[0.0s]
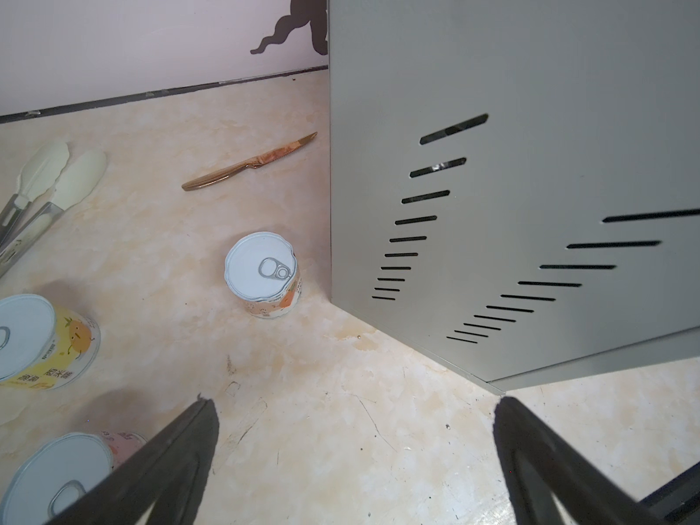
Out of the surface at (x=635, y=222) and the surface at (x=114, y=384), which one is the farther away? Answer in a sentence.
Of the surface at (x=635, y=222) and the surface at (x=114, y=384), the more distant from the viewpoint is the surface at (x=114, y=384).
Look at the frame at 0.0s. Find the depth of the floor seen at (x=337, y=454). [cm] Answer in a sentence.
The floor seen at (x=337, y=454) is at a depth of 29.5cm.
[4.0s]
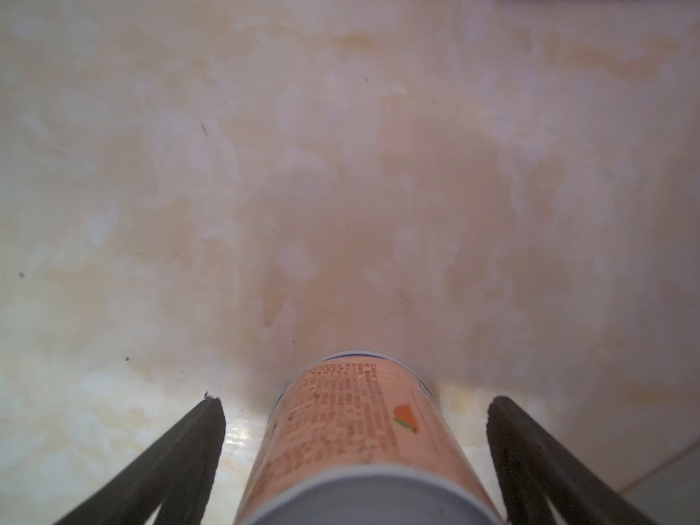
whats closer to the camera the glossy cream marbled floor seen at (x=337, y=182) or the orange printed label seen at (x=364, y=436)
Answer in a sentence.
Of the glossy cream marbled floor seen at (x=337, y=182) and the orange printed label seen at (x=364, y=436), nearest the camera position is the orange printed label.
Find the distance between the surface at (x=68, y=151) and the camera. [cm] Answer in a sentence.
In this image, the depth of the surface at (x=68, y=151) is roughly 11.2cm.
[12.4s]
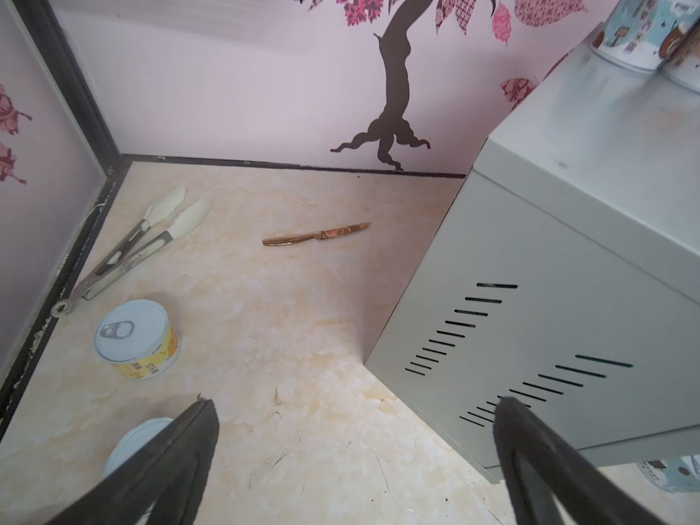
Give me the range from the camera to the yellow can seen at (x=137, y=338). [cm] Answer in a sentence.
The yellow can seen at (x=137, y=338) lies at roughly 35.0cm from the camera.
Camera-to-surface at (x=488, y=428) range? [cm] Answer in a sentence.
The surface at (x=488, y=428) sits 31.9cm from the camera.
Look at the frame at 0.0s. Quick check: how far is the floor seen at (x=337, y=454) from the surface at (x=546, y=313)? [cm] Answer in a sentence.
The floor seen at (x=337, y=454) and the surface at (x=546, y=313) sit about 23.0cm from each other.
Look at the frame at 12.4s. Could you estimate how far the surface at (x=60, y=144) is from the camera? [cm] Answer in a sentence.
Measured from the camera, the surface at (x=60, y=144) is 49.1cm away.
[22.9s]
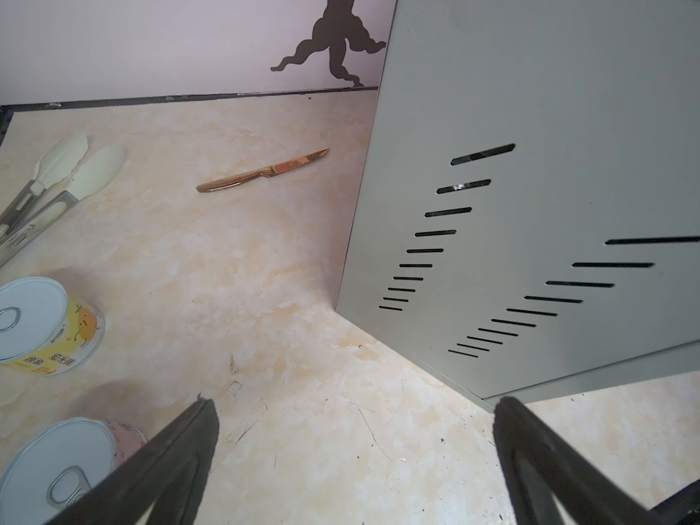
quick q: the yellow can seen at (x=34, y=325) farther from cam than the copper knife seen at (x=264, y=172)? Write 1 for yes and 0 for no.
0
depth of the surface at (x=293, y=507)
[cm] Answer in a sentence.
The depth at the surface at (x=293, y=507) is 27.9cm.
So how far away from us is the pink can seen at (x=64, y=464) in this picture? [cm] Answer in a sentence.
By my estimate, the pink can seen at (x=64, y=464) is 22.8cm from the camera.
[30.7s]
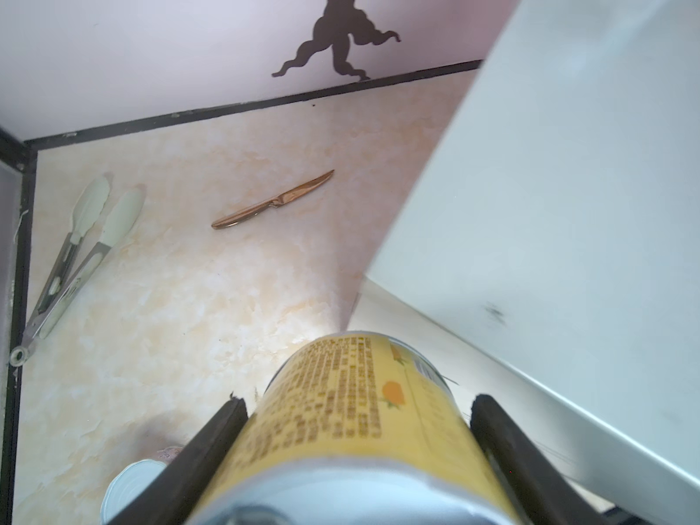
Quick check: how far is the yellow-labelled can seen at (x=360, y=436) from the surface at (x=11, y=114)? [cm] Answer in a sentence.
From the yellow-labelled can seen at (x=360, y=436) to the surface at (x=11, y=114) it is 72.7cm.
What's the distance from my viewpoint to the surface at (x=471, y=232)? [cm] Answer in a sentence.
The surface at (x=471, y=232) appears at a camera distance of 9.8cm.
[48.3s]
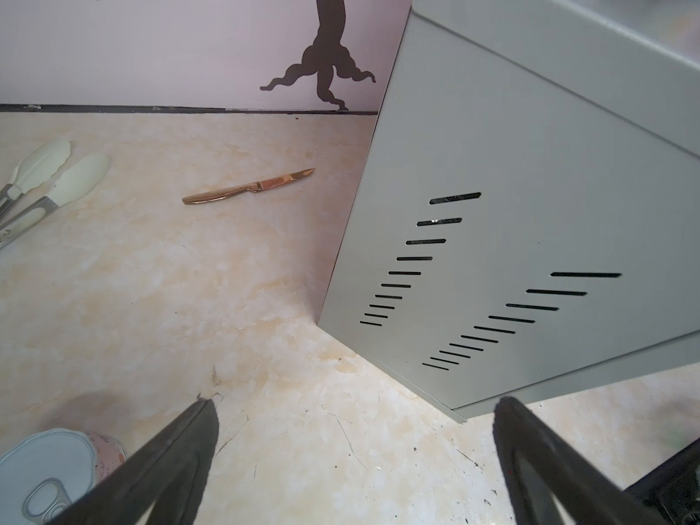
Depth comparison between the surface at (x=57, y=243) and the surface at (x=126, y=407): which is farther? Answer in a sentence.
Of the surface at (x=57, y=243) and the surface at (x=126, y=407), the camera is farther from the surface at (x=57, y=243).
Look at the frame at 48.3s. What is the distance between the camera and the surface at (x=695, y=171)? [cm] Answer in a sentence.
The depth at the surface at (x=695, y=171) is 10.3cm.
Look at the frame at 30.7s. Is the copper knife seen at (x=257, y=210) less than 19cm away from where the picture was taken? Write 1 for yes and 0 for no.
0
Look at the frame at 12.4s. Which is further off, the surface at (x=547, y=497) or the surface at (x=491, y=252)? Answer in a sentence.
Between the surface at (x=547, y=497) and the surface at (x=491, y=252), the more distant from the lens is the surface at (x=491, y=252).
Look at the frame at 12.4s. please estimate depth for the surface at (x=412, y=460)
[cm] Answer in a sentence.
In camera coordinates, the surface at (x=412, y=460) has a depth of 37.9cm.
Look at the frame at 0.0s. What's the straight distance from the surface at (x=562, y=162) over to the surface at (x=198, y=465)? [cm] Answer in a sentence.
The direct distance between the surface at (x=562, y=162) and the surface at (x=198, y=465) works out to 15.0cm.
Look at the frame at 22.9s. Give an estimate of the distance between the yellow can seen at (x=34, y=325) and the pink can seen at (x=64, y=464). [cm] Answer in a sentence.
The real-world distance between the yellow can seen at (x=34, y=325) and the pink can seen at (x=64, y=464) is approximately 11.9cm.
